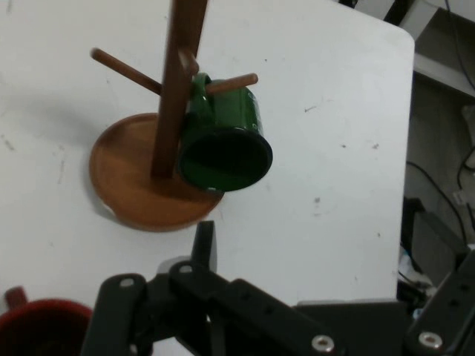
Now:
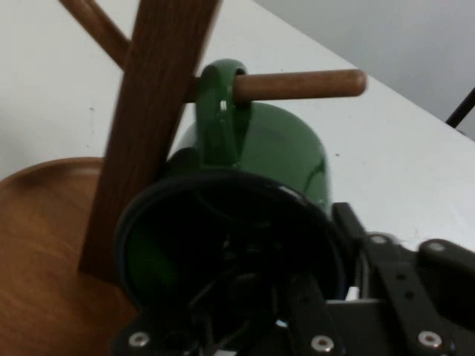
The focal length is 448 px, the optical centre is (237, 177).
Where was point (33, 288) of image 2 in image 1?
[135, 189]
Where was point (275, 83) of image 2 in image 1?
[222, 86]
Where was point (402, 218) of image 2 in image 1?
[313, 91]
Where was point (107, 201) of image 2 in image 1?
[161, 144]
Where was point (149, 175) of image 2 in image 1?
[178, 130]
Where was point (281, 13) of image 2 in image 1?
out of view
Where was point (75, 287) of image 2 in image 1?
[152, 184]
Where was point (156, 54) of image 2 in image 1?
[174, 90]
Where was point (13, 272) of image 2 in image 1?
[123, 185]
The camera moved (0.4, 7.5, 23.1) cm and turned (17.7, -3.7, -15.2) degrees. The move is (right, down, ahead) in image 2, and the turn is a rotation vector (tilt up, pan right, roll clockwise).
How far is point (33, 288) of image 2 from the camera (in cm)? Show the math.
In image 1: (135, 189)
Lens distortion: small
With the camera's turn undone = (135, 189) rotated by (-17.7, 3.7, 15.2) degrees = (142, 305)
Disparity in x = 142 − 33 = 109 px
Pixels from centre = 142 − 237 = -95 px
Depth = (focal length × move right − pixels from centre × move ahead) ÷ disparity = (448 × 0.4 − (-95) × 23.1) ÷ 109 = (179.2 − (-2194.5)) ÷ 109 = 2373.7 ÷ 109 = 21.8 cm
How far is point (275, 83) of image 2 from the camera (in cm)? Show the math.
In image 1: (222, 86)
Lens distortion: small
With the camera's turn undone = (222, 86) rotated by (-17.7, 3.7, 15.2) degrees = (257, 227)
Disparity in y = 227 − 83 = 144 px
Pixels from centre = 227 − 177 = 50 px
Depth = (focal length × move down − pixels from centre × move ahead) ÷ disparity = (448 × 7.5 − 50 × 23.1) ÷ 144 = (3360 − 1155) ÷ 144 = 2205 ÷ 144 = 15.3 cm
